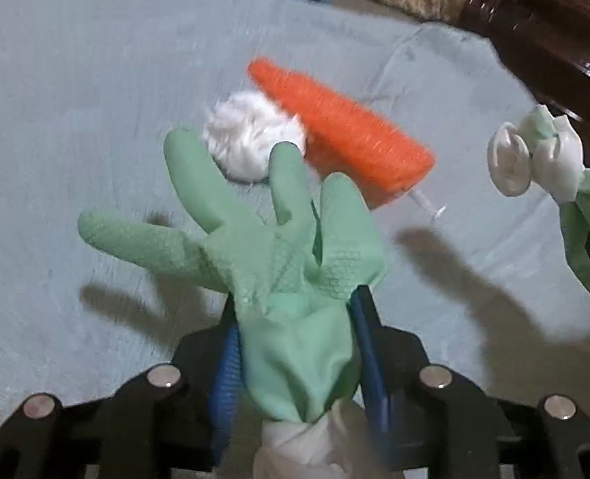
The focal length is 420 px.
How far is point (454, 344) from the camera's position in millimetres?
197

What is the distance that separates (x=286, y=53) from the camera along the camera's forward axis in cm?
35.8

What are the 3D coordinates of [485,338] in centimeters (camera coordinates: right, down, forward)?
(9.9, 5.4, 20.1)

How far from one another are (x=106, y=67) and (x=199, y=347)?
31.1cm

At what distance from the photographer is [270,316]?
0.112m

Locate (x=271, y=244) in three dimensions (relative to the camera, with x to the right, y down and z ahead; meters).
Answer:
(-0.008, 0.002, 0.137)

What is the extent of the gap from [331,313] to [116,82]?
0.281m

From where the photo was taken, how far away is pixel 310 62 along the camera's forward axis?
35.1 centimetres

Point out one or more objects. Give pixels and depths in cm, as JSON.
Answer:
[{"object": "green rubber glove", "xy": [276, 255], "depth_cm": 13.4}, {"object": "white crumpled wad", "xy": [252, 135], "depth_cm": 22.7}]

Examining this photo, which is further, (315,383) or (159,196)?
(159,196)

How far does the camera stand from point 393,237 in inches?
9.31

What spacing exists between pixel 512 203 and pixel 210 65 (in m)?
0.266

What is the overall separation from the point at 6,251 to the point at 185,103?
0.551ft

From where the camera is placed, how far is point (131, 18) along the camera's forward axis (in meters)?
0.375

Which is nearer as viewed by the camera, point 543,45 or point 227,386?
point 227,386

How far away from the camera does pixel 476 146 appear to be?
0.304 metres

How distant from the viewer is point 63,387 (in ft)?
0.516

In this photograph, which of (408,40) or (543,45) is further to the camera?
(543,45)
